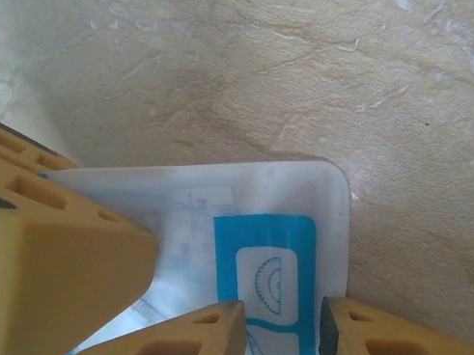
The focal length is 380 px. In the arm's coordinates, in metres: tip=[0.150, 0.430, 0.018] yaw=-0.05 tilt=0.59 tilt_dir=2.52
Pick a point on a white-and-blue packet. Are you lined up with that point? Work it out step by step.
White-and-blue packet: at (285, 240)
Where the gripper would land: (285, 316)
Error right in the image ≈ 0.000 m
Error up in the image ≈ 0.019 m
Image right, in the arm's axes = (cos(yaw), sin(yaw)) = (cos(-0.05), sin(-0.05)) = (0.999, -0.050)
Image up, in the arm's axes = (-sin(yaw), cos(yaw)) = (0.050, 0.999)
Move = error right × image right + error up × image up = 0.000 × (0.999, -0.050) + 0.019 × (0.050, 0.999) = (0.001, 0.019) m
New position = tip + move = (0.150, 0.430) + (0.001, 0.019) = (0.151, 0.449) m
Distance to move = √(0.001² + 0.019²) = 0.019 m
Lined up (within 0.02 m)? 0.019 < 0.02, so yes
